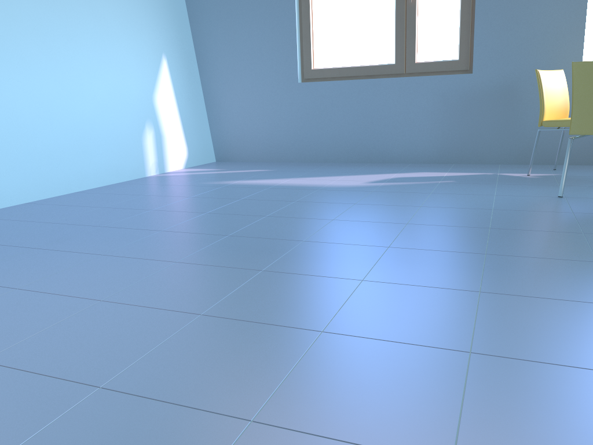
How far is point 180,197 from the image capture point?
322cm

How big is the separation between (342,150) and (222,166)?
3.63 feet

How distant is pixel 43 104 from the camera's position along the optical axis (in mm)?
3300

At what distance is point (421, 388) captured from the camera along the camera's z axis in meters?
1.02

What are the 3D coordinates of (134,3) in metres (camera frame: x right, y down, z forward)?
(-1.31, -1.77, 4.15)

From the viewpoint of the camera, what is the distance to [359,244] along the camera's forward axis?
204 centimetres

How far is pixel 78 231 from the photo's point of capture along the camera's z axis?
7.98 feet

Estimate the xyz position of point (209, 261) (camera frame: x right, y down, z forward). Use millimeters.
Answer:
(-321, 144, 1891)

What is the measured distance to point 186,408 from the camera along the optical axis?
3.23ft

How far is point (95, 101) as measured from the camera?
12.1 feet

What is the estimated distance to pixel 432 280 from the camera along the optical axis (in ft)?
5.27

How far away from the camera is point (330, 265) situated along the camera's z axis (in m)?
1.79

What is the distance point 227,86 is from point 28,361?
4.00 meters

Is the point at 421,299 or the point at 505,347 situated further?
the point at 421,299

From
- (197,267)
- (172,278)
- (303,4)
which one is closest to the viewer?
(172,278)

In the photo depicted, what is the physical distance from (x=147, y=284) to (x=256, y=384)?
2.45 feet

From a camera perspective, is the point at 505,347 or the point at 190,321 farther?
the point at 190,321

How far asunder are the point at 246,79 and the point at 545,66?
2506mm

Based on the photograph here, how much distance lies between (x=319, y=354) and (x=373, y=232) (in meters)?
1.11

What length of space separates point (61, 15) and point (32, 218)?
60.7 inches

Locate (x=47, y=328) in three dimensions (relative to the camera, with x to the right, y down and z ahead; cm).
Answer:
(-66, 28, 137)

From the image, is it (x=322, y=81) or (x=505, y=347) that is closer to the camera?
(x=505, y=347)

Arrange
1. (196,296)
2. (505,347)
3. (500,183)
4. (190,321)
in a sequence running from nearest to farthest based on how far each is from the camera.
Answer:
(505,347) → (190,321) → (196,296) → (500,183)
